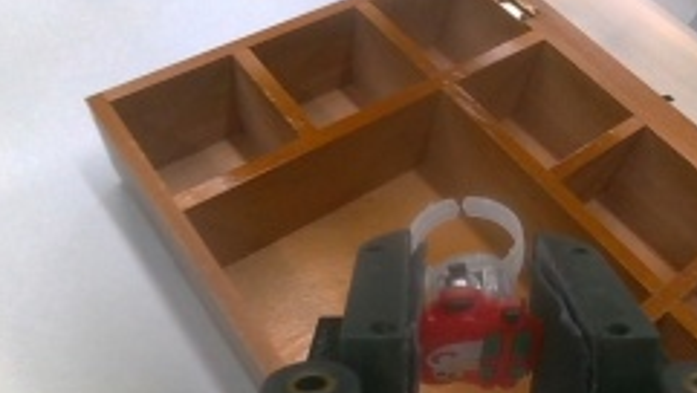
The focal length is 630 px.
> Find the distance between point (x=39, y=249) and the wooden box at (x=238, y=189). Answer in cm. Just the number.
10.0
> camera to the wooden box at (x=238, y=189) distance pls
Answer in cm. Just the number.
23.6
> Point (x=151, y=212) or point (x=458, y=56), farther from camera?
point (x=458, y=56)
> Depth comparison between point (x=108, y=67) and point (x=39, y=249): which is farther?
point (x=108, y=67)
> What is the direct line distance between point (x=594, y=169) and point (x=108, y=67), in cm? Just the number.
24.6
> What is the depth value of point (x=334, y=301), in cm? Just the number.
26.0
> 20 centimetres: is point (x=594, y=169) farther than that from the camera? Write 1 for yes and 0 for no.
1
